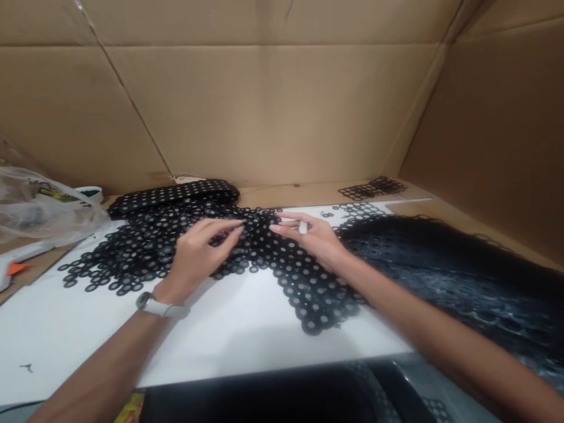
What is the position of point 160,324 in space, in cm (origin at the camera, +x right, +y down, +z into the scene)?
(-16.0, 19.7, 23.6)

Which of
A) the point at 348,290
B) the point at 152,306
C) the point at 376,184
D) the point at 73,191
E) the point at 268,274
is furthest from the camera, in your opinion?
the point at 376,184

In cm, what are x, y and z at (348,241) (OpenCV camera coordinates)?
(14.9, 9.0, 43.0)

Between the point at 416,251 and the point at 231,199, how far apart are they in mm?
468

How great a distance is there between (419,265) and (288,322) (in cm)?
26.2

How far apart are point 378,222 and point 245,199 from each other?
39.0 centimetres

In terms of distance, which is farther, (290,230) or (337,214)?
(337,214)

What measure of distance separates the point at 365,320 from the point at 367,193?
48.6 centimetres

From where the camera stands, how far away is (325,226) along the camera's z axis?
0.335 meters

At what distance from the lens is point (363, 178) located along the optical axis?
71.3 centimetres

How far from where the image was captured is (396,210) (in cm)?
56.4

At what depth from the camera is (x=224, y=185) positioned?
0.571m

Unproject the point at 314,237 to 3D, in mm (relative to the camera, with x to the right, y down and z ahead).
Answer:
(53, 57, 310)

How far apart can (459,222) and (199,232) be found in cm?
64.4

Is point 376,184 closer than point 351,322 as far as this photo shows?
No

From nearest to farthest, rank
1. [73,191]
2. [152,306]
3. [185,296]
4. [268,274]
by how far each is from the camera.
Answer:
1. [152,306]
2. [185,296]
3. [268,274]
4. [73,191]

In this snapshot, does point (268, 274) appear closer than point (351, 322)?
No

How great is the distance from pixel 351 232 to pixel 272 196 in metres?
0.282

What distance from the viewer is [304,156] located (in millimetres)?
590

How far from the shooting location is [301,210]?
0.555 meters

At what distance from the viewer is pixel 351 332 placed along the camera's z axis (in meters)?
0.276

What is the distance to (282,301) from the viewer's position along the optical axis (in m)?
0.313

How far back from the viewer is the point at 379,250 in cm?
38.8
